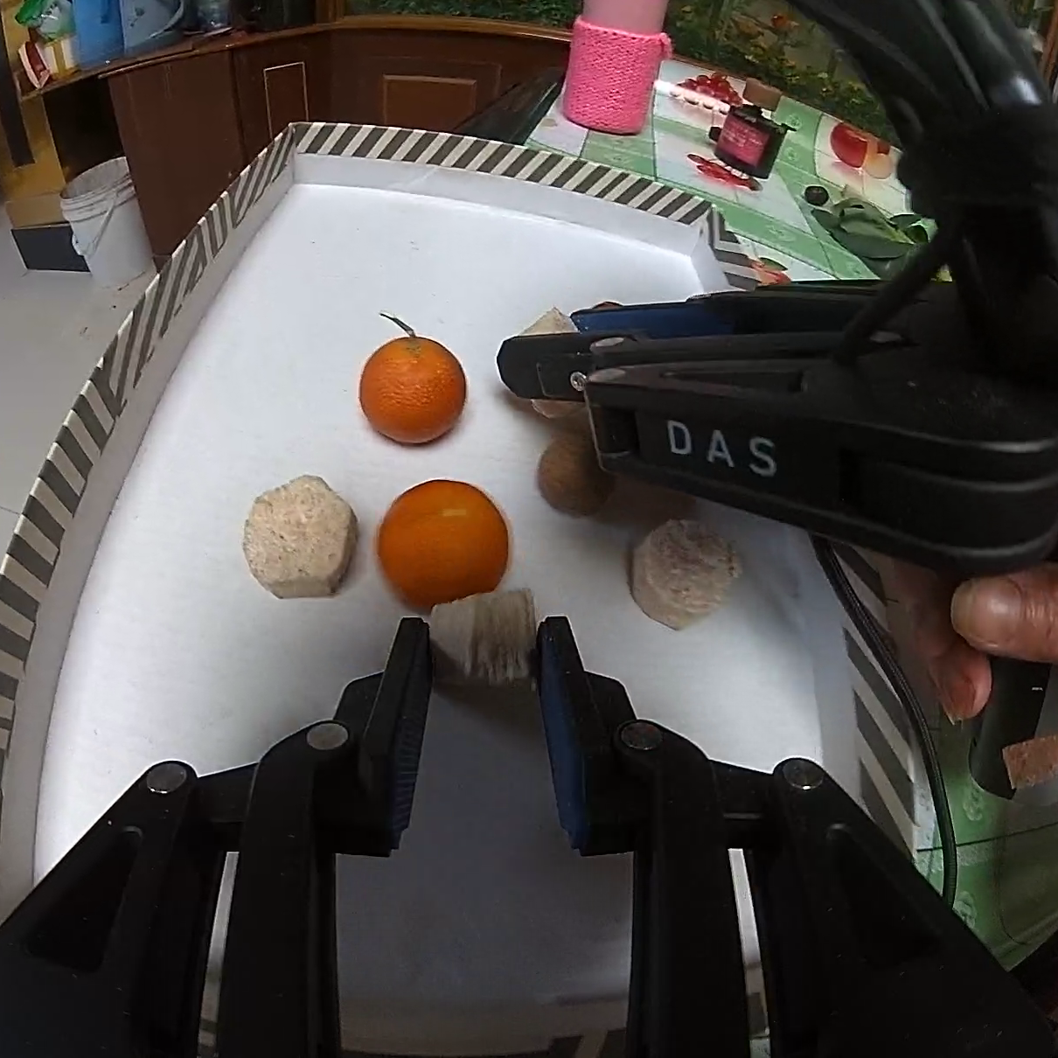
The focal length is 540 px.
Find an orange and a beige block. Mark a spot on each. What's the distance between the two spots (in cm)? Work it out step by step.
Orange: at (443, 543), depth ≈ 12.0 cm
Beige block: at (487, 639), depth ≈ 11.0 cm
Gap across the image ≈ 2.2 cm
Depth gap = 12.0 - 11.0 = 1.0 cm
Straight-line distance = √(gap across the image² + depth gap²) = √(2.2² + 1.0²) = 2.4 cm
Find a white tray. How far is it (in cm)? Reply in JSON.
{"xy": [203, 246], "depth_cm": 15.7}
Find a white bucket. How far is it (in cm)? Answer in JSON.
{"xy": [102, 219], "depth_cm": 116.7}
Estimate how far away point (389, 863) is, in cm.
10.1
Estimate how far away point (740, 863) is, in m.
0.099
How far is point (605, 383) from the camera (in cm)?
8.8
